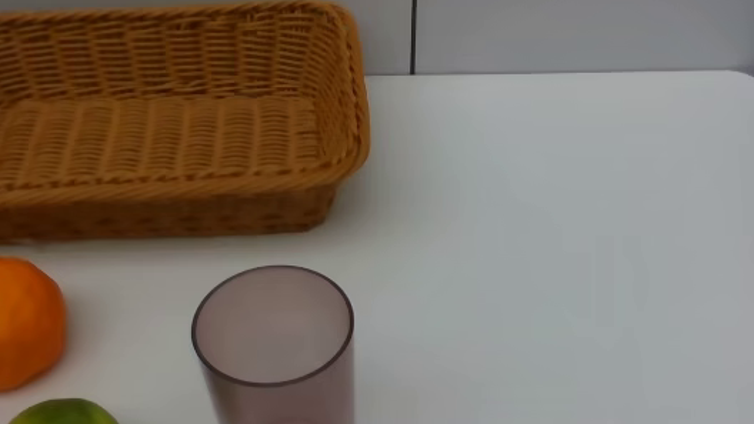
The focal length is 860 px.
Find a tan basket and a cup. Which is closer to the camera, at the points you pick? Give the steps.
Tan basket: pixel (189, 119), depth ≈ 64.6 cm
Cup: pixel (272, 331), depth ≈ 40.8 cm
Comparison: 40.8 < 64.6
Closer: cup
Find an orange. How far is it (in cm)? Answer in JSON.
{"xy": [2, 317], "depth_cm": 43.2}
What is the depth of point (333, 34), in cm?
61.0
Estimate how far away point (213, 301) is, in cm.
38.0
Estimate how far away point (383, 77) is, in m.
0.697
